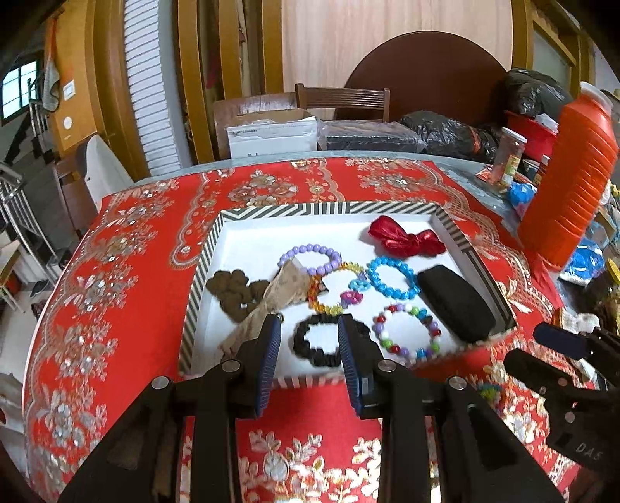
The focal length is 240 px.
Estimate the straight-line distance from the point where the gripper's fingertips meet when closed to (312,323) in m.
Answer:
0.097

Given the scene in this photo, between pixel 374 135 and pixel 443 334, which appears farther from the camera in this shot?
pixel 374 135

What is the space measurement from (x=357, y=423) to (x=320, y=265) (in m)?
0.180

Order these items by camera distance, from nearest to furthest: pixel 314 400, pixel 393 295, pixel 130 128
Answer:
pixel 314 400
pixel 393 295
pixel 130 128

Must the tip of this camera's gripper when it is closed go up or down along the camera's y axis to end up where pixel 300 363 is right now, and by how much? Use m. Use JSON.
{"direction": "down", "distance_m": 0.058}

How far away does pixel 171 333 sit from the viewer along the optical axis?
0.716 ft

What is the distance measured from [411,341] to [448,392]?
0.165m

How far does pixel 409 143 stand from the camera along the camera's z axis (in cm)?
62.2

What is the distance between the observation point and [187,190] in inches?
17.42

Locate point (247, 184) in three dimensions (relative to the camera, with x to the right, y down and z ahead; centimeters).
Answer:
(-12.5, -15.0, 44.5)

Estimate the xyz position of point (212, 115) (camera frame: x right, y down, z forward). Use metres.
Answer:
(-0.441, -0.651, 0.860)

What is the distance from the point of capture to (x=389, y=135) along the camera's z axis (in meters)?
0.622

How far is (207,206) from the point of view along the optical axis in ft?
1.286

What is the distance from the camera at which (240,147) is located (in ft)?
1.975

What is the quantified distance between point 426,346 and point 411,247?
0.125 m

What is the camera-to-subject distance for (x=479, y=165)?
0.611 meters

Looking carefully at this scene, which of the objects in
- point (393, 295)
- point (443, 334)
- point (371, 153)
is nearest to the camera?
point (443, 334)

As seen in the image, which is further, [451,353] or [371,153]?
[371,153]

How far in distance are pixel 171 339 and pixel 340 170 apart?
1.455 ft

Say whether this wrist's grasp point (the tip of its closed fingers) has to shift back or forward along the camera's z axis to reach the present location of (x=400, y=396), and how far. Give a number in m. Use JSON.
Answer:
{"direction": "back", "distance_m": 0.069}

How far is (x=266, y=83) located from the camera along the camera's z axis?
76.3cm

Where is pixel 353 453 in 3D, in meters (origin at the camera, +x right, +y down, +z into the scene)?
(0.035, 0.155, 0.141)

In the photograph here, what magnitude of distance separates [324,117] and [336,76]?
22.5 cm

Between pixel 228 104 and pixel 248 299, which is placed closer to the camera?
pixel 248 299

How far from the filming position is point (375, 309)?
240mm

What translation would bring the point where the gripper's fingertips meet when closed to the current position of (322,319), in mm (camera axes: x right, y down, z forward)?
(12, 23, 95)

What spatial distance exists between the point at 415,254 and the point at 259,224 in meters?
0.214
